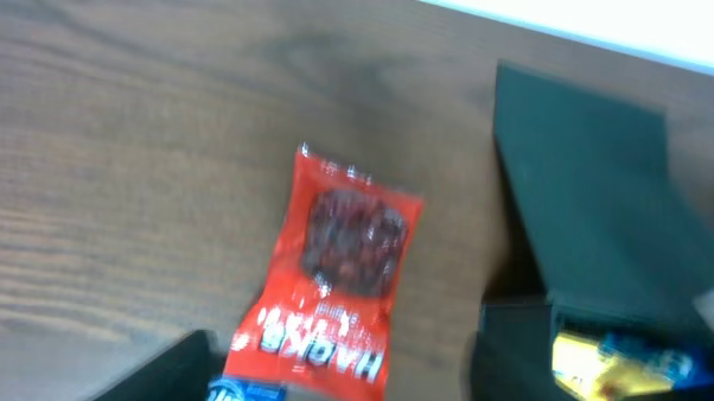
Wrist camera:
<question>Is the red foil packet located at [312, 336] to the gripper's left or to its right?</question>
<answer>Left for the red foil packet.</answer>
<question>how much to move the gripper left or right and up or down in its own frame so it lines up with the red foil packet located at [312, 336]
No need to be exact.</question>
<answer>Shift 17 millimeters left and 122 millimeters down.</answer>
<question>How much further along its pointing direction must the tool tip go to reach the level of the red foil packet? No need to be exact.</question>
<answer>132 millimeters forward.</answer>
